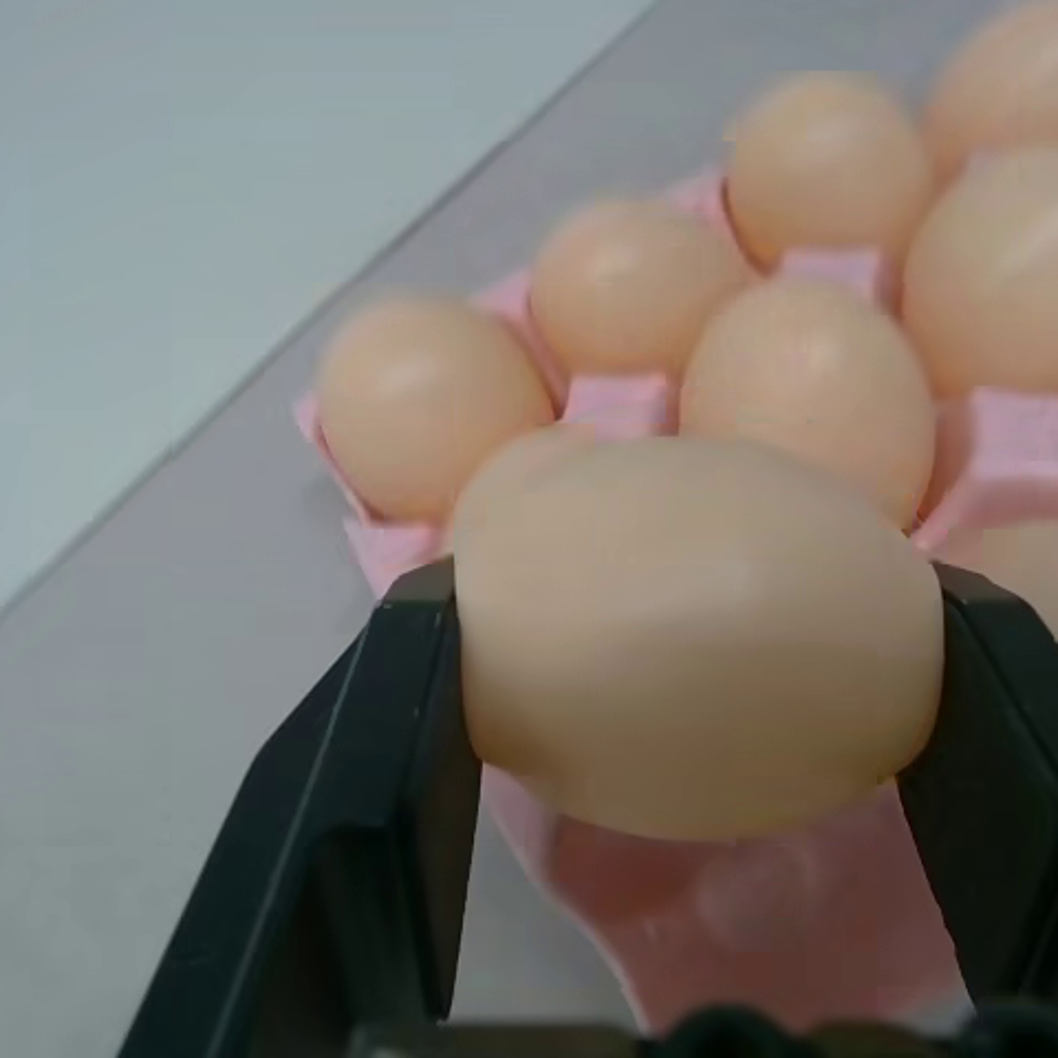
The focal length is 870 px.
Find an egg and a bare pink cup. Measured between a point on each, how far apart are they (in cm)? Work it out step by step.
Egg: pixel (693, 638), depth ~ 7.3 cm
Bare pink cup: pixel (772, 913), depth ~ 10.0 cm
Offset in the image plane ~ 3.7 cm
Depth offset = 10.0 - 7.3 = 2.7 cm
Total distance = sqrt(offset in the image plane**2 + depth offset**2) = sqrt(3.7**2 + 2.7**2) = 4.6 cm
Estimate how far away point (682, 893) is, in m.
0.101
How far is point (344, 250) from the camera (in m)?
0.236
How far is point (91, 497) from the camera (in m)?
0.194
